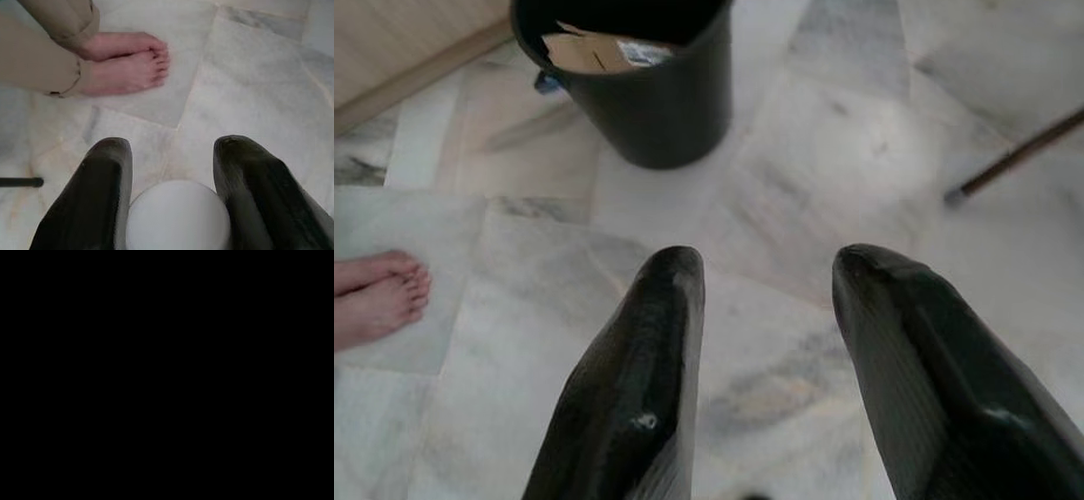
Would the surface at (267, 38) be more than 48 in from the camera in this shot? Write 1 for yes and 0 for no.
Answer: 0
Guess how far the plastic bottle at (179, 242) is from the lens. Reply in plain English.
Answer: The camera is separated from the plastic bottle at (179, 242) by 3 in.
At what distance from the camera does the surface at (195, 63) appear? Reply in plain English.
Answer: The camera is separated from the surface at (195, 63) by 30 in.
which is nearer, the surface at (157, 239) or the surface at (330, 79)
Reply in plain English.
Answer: Of the surface at (157, 239) and the surface at (330, 79), the one in front from the camera's view is the surface at (157, 239).
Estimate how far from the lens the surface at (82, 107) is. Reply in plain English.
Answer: The depth of the surface at (82, 107) is 31 in.
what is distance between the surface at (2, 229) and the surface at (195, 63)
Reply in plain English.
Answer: The estimated distance from the surface at (195, 63) to the surface at (2, 229) is 24 in.
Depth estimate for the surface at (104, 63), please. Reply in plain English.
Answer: The camera sees the surface at (104, 63) at a depth of 28 in.
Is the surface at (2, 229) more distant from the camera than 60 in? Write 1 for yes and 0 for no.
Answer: 0
